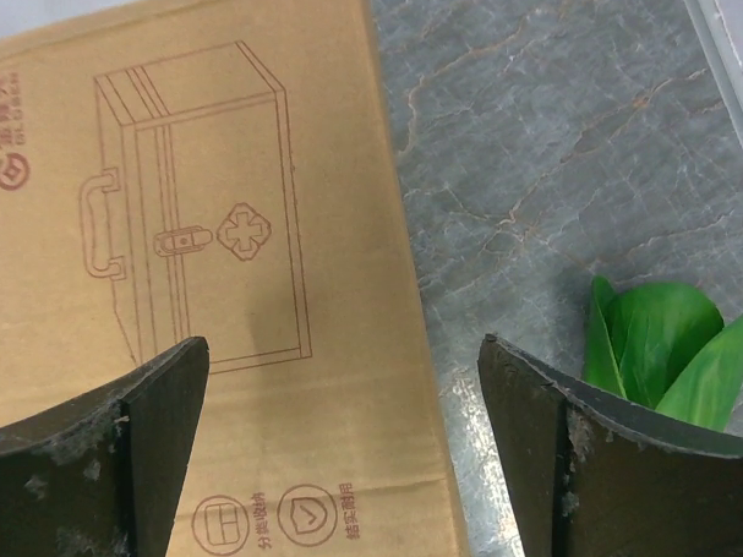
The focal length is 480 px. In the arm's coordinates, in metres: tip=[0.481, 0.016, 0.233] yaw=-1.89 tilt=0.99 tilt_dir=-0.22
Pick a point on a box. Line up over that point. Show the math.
Box: pixel (178, 170)
Spot straight below the gripper: (351, 348)
Offset right in the image ≈ -0.066 m
Offset up in the image ≈ 0.068 m
Image right, in the arm's axes = (cos(yaw), sin(yaw)) = (cos(-1.89), sin(-1.89)) = (-0.314, -0.949)
Image up, in the arm's axes = (-sin(yaw), cos(yaw)) = (0.949, -0.314)
Move = offset right * image right + offset up * image up = -0.066 * (-0.314, -0.949) + 0.068 * (0.949, -0.314) = (0.085, 0.041) m
New position = tip + move = (0.481, 0.016) + (0.085, 0.041) = (0.566, 0.057) m
Length of the move = sqrt(0.085^2 + 0.041^2) = 0.094 m
Lined up before moving (within 0.02 m)? 0.094 >= 0.02, so no
